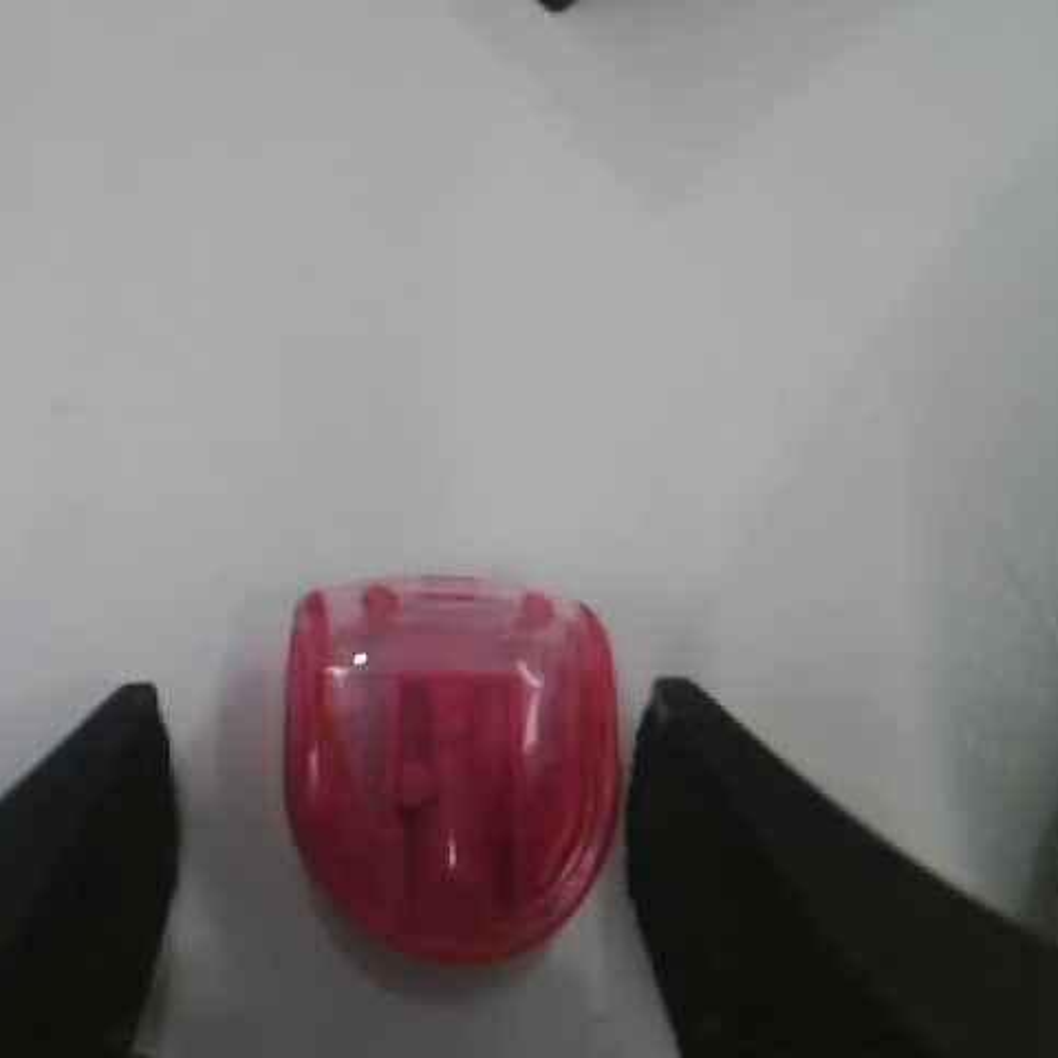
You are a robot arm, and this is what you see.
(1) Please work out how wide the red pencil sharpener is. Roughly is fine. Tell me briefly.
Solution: Edge to edge, the red pencil sharpener spans 4 cm.
